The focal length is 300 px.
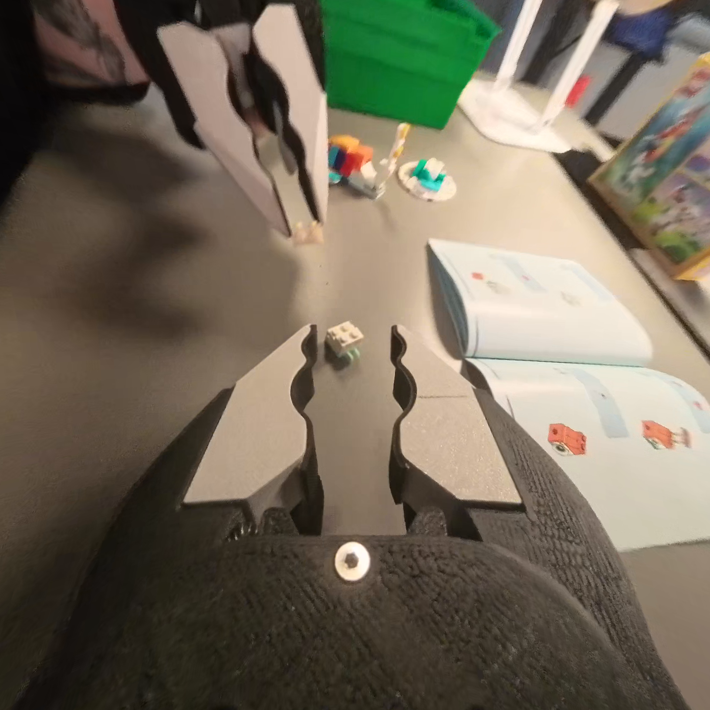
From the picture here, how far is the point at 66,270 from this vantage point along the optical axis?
0.176 m

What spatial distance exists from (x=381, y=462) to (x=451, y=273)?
0.508 feet

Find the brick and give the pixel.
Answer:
[344, 338]

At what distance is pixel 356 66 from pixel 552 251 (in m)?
0.296

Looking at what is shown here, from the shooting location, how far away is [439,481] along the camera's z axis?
2.63 inches

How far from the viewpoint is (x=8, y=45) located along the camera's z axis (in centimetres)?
19.1

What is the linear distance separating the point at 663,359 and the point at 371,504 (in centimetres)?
29.8

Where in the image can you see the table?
[115,345]

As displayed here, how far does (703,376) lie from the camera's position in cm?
26.5

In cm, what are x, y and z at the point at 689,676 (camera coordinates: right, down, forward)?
(16.0, 15.4, 14.3)

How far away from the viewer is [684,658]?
0.146 meters

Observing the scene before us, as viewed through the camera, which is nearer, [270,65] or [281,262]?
[270,65]

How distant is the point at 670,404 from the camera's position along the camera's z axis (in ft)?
0.675

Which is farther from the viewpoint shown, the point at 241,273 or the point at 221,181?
the point at 221,181

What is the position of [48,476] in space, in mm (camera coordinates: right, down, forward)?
(-130, 52, 126)

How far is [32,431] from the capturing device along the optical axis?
0.436ft

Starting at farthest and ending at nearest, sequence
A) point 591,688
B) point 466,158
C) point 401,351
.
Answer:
point 466,158, point 401,351, point 591,688

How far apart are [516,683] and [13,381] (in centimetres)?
21.1

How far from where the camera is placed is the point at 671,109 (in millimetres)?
346
